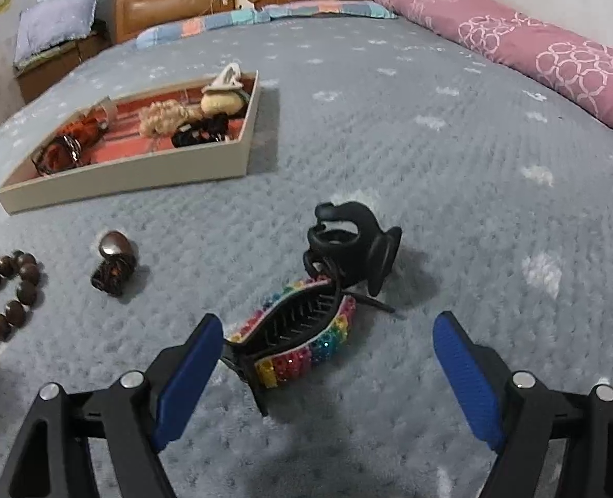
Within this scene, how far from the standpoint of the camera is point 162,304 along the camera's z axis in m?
0.18

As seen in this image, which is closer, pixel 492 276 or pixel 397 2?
pixel 492 276

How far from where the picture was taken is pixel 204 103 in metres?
0.35

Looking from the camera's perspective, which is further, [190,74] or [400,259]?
[190,74]

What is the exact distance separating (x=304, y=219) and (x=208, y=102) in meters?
0.23

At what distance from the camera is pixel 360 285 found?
17.0 centimetres

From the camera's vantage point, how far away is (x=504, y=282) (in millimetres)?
162

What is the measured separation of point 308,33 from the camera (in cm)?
85.6

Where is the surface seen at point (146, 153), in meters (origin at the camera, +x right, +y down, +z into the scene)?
(-0.182, -0.105, 0.318)

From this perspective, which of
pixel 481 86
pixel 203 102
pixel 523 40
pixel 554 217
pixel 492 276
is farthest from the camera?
pixel 523 40

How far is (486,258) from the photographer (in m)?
0.18

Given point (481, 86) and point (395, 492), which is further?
point (481, 86)

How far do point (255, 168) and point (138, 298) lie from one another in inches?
5.97

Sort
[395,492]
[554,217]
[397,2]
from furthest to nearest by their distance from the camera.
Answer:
[397,2], [554,217], [395,492]

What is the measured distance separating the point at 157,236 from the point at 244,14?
4.690ft

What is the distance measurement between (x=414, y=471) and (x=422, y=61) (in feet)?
2.17

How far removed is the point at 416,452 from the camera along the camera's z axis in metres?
0.11

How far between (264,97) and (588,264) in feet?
1.40

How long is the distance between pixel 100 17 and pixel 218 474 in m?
2.36

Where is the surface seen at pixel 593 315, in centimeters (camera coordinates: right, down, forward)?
(17.2, 4.5, 13.2)

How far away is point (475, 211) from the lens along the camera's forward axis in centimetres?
21.0

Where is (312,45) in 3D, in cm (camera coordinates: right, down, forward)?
(0.8, -51.1, 68.7)

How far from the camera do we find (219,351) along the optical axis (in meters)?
0.11
